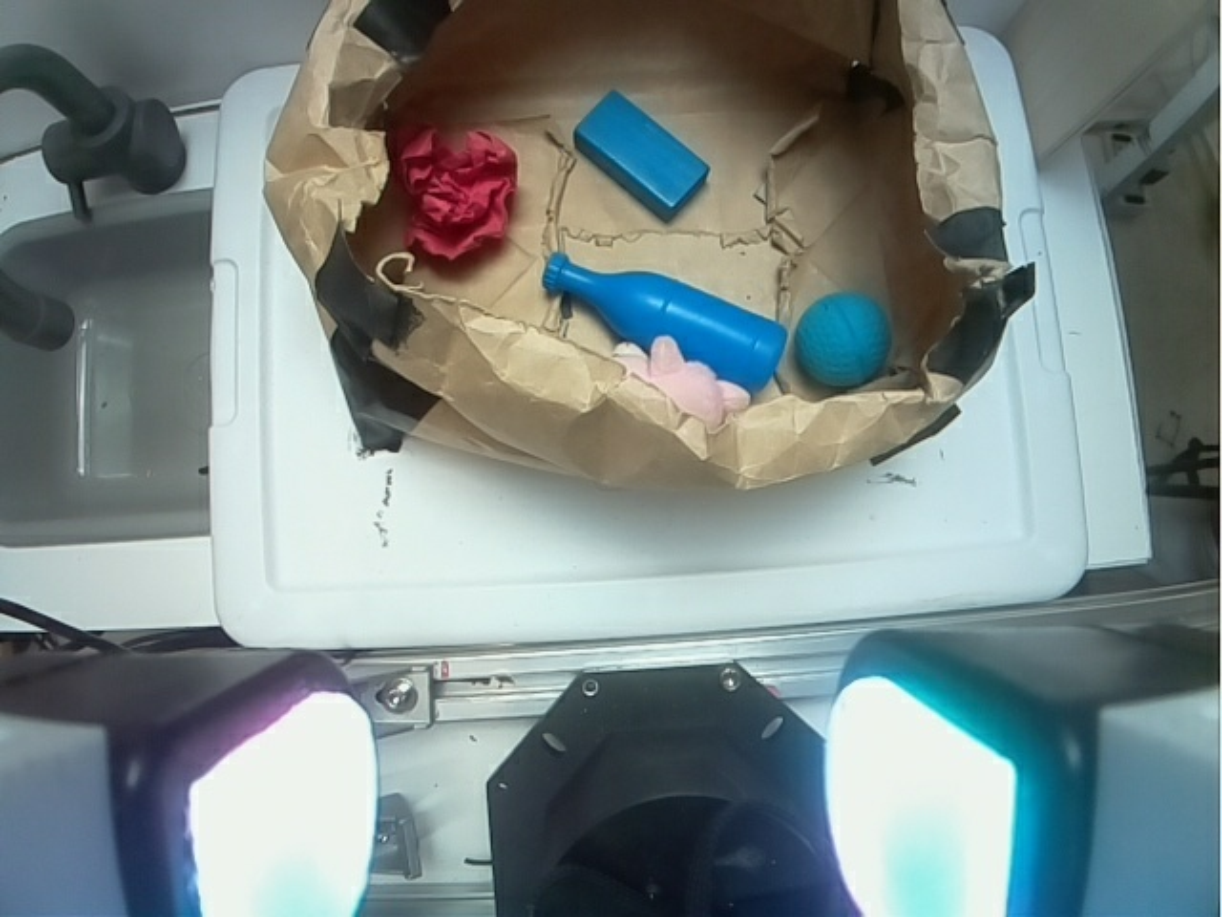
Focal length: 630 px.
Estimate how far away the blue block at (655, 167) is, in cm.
31.3
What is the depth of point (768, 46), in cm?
29.9
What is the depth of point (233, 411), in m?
0.303
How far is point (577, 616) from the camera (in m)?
0.292
